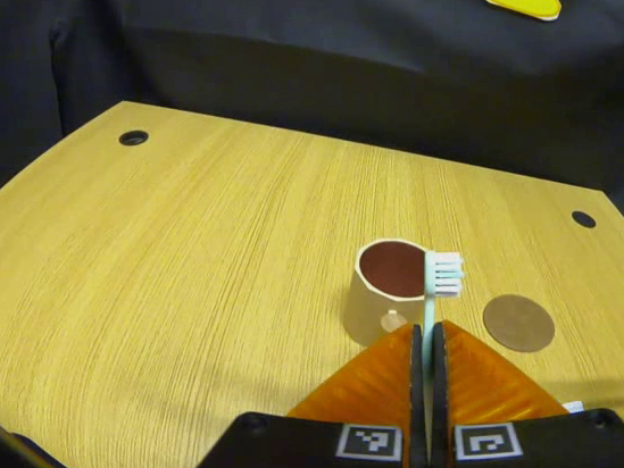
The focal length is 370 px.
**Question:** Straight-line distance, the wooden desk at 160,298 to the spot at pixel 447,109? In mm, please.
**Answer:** approximately 541 millimetres

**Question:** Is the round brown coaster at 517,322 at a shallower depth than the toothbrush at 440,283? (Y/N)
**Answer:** N

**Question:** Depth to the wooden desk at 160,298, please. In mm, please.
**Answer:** approximately 339 millimetres

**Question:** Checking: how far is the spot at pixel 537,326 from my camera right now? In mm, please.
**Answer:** approximately 334 millimetres

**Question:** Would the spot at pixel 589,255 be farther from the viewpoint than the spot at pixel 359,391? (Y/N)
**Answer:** Y

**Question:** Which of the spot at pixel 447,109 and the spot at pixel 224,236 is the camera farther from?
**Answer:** the spot at pixel 447,109

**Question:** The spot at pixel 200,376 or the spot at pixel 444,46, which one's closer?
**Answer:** the spot at pixel 200,376

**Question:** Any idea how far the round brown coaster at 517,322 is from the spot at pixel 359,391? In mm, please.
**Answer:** approximately 319 millimetres

